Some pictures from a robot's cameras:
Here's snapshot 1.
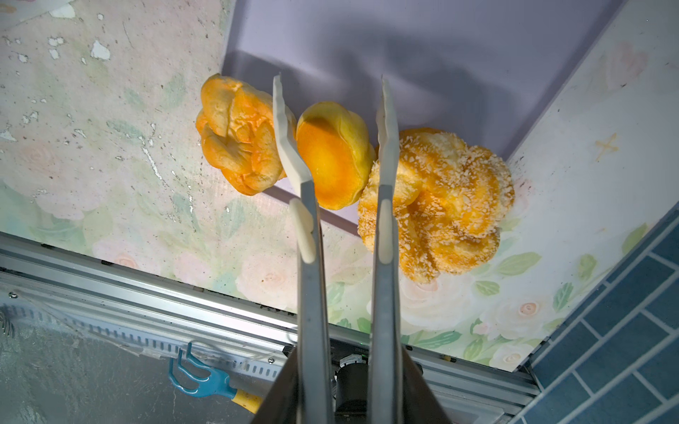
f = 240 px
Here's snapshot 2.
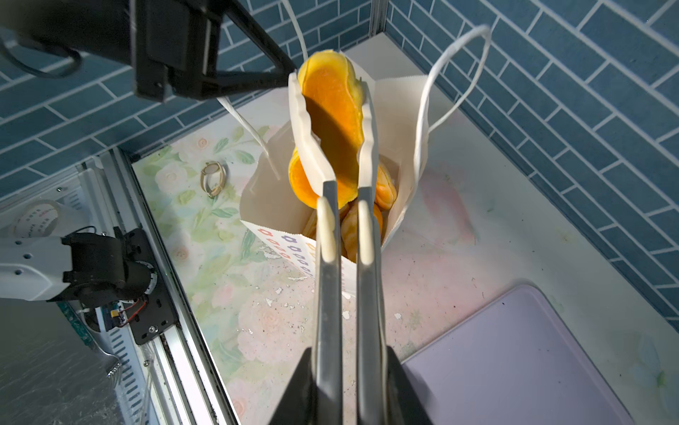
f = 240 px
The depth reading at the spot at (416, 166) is 20 cm.
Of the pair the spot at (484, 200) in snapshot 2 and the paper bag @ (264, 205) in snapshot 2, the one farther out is the spot at (484, 200) in snapshot 2.
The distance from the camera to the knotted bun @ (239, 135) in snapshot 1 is 20 cm.
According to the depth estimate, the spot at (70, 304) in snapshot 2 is 43 cm from the camera.
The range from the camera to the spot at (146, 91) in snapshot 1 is 22 cm.
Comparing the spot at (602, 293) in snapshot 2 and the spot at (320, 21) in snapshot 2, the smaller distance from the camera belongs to the spot at (602, 293) in snapshot 2.
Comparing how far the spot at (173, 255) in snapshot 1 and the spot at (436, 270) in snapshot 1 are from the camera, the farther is the spot at (173, 255) in snapshot 1.
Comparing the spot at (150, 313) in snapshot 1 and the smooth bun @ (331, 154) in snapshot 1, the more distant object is the spot at (150, 313) in snapshot 1.
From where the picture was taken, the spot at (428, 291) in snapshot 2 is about 45 cm away.
